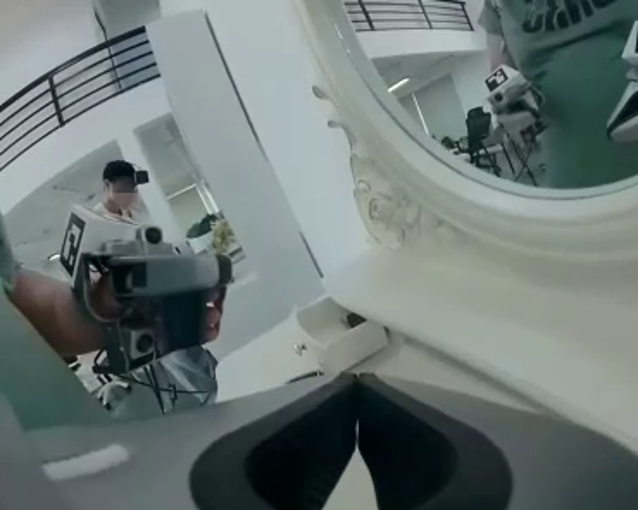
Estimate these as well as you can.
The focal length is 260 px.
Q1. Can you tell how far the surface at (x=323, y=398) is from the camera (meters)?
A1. 0.087

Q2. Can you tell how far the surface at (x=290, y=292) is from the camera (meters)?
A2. 1.161

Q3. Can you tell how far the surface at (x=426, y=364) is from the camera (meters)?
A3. 0.327

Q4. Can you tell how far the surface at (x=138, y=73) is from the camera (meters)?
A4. 2.398

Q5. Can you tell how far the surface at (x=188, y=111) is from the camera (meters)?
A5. 0.873

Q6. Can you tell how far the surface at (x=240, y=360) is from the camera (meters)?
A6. 0.565

